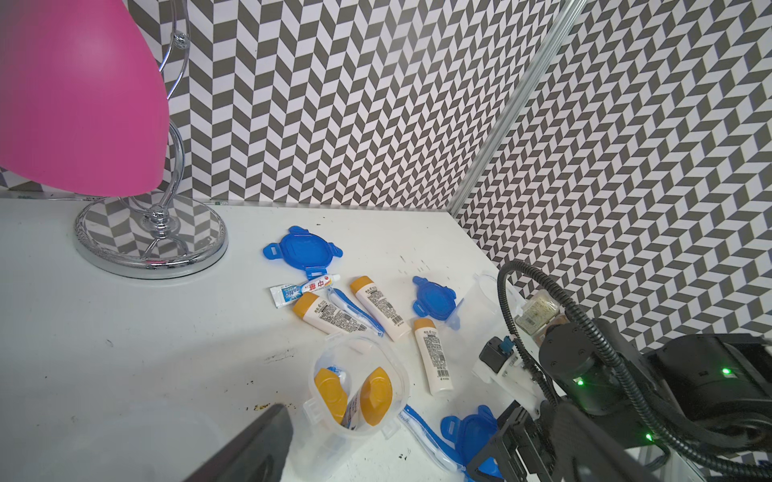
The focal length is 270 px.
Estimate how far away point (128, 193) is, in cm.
20.8
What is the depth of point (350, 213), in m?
0.62
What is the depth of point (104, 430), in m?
0.23
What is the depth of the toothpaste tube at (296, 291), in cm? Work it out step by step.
Real size: about 8.8 cm
Edge pixels: (273, 297), (331, 284)
Size in pixels = sqrt((331 - 273)^2 + (297 - 284)^2) = 59 px
Distance from the camera = focal length * real size / size in pixels = 270 * 8.8 / 59 = 40.3 cm
